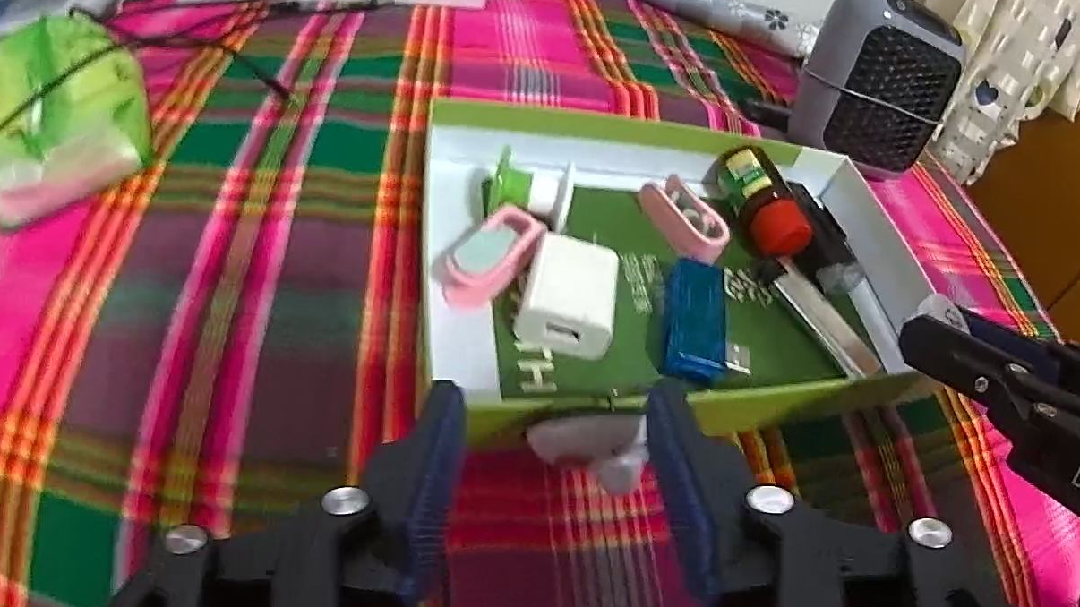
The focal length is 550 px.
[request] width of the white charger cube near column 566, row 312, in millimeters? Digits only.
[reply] 32
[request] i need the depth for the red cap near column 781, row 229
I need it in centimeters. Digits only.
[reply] 24.7
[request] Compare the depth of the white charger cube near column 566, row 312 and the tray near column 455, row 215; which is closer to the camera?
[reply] white charger cube
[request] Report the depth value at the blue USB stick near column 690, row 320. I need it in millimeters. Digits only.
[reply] 205
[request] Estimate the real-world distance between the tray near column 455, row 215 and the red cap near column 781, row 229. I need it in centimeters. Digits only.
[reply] 15.1
